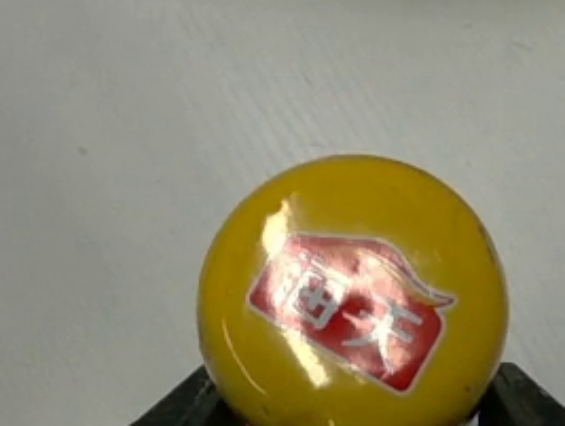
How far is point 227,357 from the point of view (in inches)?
4.19

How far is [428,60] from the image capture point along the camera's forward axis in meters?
0.308

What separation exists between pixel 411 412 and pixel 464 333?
0.011 meters

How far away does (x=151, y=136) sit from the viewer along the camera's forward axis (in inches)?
12.35

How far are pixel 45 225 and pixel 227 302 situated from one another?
0.711 ft

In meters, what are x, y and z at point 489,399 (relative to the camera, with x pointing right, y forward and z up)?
(0.032, 0.125, -0.029)

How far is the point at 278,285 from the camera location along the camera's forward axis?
105 millimetres

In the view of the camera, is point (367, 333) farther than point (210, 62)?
No

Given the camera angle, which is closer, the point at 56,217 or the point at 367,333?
the point at 367,333

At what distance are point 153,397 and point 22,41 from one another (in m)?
0.144

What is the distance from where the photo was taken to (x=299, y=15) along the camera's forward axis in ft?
1.045

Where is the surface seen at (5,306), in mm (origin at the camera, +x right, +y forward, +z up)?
(-98, 305, -33)

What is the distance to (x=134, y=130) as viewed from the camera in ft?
1.034

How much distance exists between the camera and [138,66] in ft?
1.054

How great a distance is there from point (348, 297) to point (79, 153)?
0.230m

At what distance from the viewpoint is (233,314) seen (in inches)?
4.21

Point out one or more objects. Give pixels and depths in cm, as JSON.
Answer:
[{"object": "slim yellow-capped sauce bottle", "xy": [352, 302], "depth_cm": 10.2}]
